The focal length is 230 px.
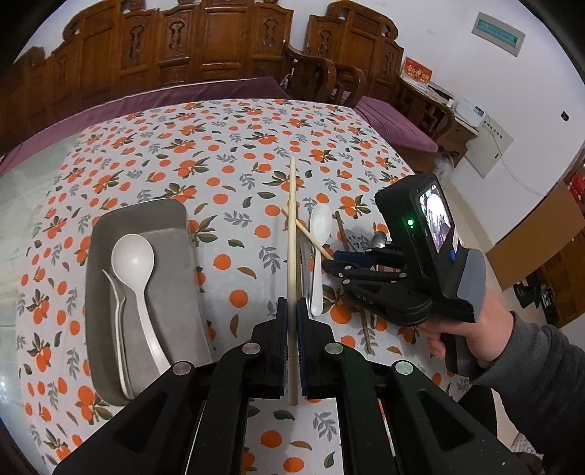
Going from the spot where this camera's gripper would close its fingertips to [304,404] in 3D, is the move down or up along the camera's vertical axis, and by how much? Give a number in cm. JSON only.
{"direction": "down", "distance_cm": 12.5}

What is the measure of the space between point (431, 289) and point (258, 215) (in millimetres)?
234

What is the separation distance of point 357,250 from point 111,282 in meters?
0.317

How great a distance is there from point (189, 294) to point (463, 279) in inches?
10.35

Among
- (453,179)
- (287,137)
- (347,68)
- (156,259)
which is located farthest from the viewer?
(453,179)

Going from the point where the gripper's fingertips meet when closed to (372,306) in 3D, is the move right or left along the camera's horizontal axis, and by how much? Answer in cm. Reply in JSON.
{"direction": "right", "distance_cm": 6.9}

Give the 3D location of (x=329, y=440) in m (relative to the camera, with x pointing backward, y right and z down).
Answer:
(-0.171, 0.040, 0.203)

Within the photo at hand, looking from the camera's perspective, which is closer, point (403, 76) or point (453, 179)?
point (403, 76)

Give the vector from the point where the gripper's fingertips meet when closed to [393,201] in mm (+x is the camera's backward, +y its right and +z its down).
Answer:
(-10, 70, -67)

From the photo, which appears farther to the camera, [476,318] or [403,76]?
[403,76]

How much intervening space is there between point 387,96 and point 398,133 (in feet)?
2.138

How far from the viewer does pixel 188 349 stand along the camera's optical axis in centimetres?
19.6

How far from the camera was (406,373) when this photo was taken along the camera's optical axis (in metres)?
0.060

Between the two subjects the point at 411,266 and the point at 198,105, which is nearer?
the point at 411,266

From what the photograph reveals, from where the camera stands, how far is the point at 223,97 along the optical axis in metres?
0.747

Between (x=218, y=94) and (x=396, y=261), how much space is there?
95.5 cm

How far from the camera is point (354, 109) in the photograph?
33.10 inches

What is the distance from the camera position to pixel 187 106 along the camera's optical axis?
456mm

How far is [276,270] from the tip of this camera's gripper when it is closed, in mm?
139

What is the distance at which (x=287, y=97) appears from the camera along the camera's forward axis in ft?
2.740

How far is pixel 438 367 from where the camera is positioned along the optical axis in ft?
0.771

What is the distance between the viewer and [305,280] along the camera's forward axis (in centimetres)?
26.7

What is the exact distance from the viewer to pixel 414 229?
13.7 cm

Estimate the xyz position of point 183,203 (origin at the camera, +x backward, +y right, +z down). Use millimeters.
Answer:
(-292, -155, -65)

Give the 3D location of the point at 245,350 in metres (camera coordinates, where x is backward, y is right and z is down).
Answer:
(-0.078, -0.017, 0.039)

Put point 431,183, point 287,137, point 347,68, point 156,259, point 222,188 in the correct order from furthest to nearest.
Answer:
point 347,68 → point 287,137 → point 222,188 → point 156,259 → point 431,183

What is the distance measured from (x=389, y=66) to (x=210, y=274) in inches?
65.20
